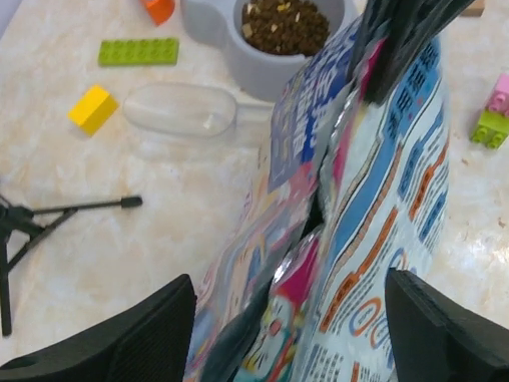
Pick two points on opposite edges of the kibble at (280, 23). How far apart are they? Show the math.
Actual span: about 10.2 cm
Edge pixels: (241, 22), (328, 25)
Span in the image = sqrt((328 - 241)^2 + (25 - 22)^2) = 87 px
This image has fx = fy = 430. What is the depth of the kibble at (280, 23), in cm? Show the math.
Depth = focal length * actual span / span in the image = 430 * 10.2 / 87 = 50.4 cm
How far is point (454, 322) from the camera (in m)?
0.092
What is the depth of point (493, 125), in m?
0.427
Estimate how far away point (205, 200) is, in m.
0.464
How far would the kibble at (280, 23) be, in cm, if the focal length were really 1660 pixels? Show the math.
Depth = focal length * actual span / span in the image = 1660 * 10.2 / 87 = 194.6 cm
